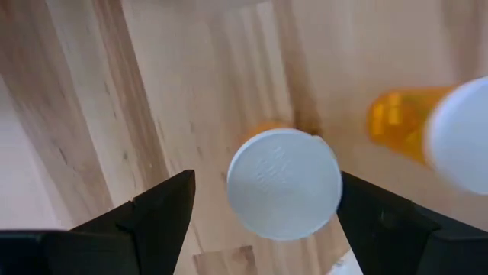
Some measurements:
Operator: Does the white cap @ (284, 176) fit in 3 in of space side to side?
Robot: Yes
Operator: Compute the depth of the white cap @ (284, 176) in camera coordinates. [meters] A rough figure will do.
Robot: Approx. 0.09 m
